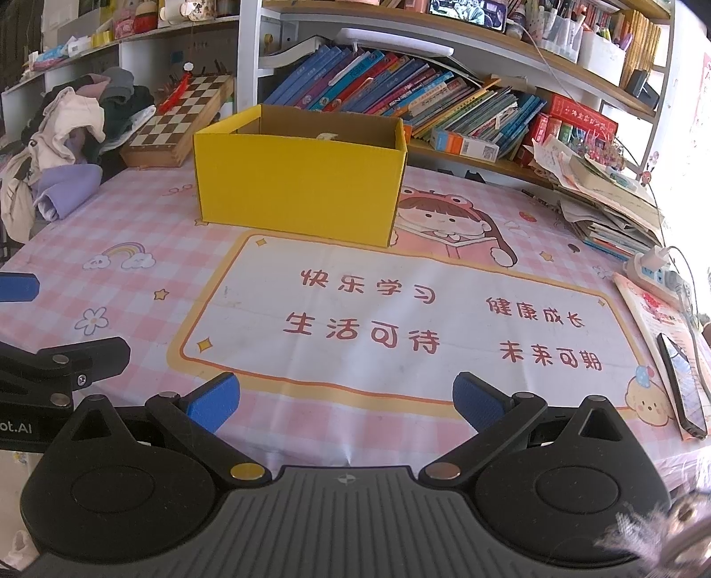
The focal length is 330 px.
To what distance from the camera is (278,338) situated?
10.55 inches

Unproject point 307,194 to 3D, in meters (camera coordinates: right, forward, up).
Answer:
(-0.039, 0.351, 0.111)

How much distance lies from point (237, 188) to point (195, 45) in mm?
818

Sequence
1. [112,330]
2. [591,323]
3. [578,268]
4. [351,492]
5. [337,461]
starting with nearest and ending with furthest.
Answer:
[351,492]
[337,461]
[112,330]
[591,323]
[578,268]

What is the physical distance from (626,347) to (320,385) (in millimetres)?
375

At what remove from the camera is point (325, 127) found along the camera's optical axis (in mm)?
488

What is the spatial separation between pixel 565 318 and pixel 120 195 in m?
0.672

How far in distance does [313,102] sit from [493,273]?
1.816ft

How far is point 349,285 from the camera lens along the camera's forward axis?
1.075ft

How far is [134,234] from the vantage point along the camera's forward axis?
363 millimetres

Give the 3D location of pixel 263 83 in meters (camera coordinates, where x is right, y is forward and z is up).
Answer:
(-0.186, 0.646, 0.495)

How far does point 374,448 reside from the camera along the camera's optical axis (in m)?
0.205

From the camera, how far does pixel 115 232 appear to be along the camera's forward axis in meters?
0.365

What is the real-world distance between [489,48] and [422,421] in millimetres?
763

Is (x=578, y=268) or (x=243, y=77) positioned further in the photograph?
(x=243, y=77)

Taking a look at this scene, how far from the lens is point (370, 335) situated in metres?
0.281

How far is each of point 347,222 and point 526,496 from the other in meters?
0.346

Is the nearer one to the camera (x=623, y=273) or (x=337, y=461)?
(x=337, y=461)

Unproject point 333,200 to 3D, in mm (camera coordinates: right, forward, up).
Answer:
(-11, 352, 104)

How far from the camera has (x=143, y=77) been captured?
2.218 ft

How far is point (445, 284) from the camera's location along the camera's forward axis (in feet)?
1.135

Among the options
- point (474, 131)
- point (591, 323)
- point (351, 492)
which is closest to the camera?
point (351, 492)

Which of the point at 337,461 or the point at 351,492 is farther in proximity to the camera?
the point at 337,461
